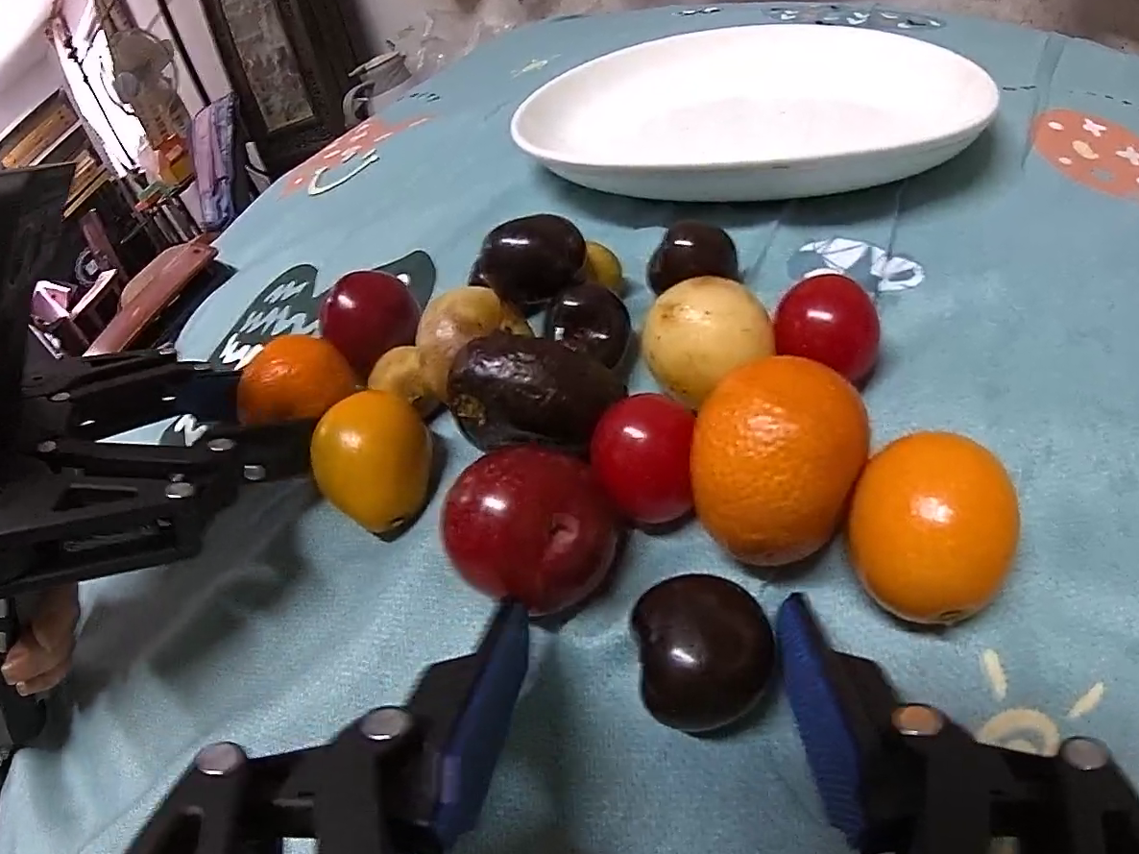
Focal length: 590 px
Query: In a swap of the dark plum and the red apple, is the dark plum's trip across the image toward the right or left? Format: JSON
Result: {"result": "left"}
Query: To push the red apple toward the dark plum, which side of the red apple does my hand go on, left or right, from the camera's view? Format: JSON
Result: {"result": "left"}
